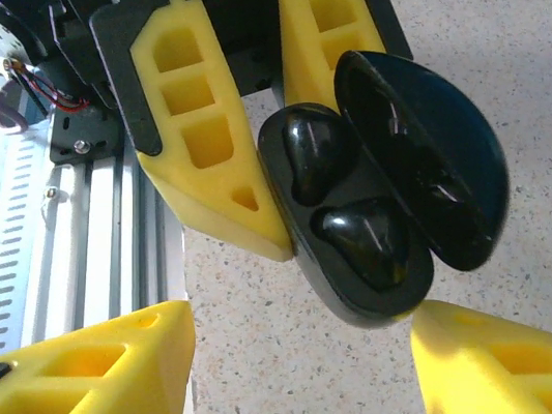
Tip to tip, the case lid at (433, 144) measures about 4.0cm.
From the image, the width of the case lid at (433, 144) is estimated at 2.1cm.
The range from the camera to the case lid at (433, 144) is 6.6cm.
